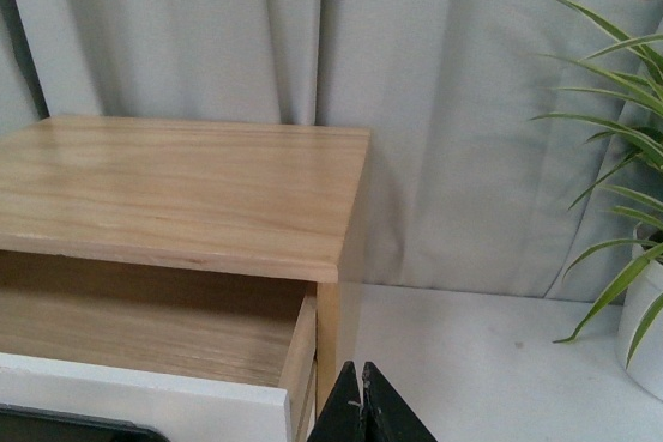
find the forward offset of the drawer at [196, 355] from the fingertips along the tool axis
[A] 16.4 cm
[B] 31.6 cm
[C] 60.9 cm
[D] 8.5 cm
A
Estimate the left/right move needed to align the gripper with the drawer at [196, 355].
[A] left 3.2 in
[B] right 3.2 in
A
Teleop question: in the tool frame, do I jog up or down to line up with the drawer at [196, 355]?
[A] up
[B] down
B
